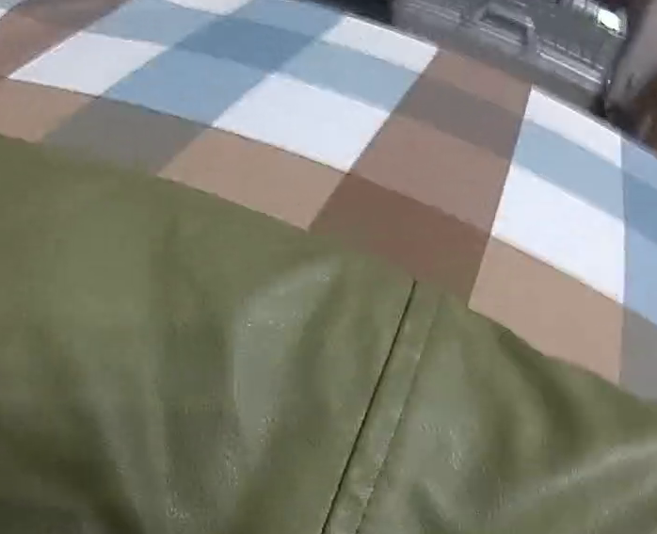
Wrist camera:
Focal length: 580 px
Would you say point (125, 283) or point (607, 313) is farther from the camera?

point (607, 313)

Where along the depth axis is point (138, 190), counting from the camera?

0.178 m

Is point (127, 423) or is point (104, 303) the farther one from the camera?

point (104, 303)

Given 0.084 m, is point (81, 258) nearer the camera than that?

nope

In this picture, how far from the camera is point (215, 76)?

0.244 m

